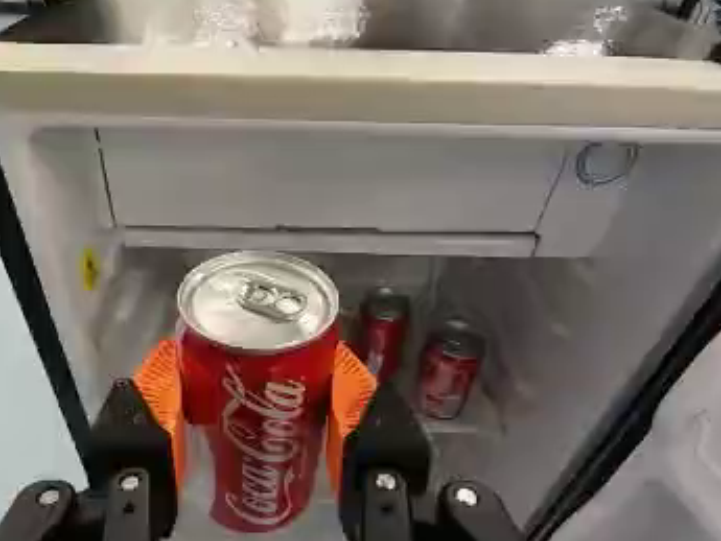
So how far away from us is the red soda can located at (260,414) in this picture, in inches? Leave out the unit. 6.4
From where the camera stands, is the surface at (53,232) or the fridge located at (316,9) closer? surface at (53,232)
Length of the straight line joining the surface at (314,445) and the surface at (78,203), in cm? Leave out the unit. 23.8
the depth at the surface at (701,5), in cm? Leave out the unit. 309.3
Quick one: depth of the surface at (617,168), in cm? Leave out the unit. 39.7
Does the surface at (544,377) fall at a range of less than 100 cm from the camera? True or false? true
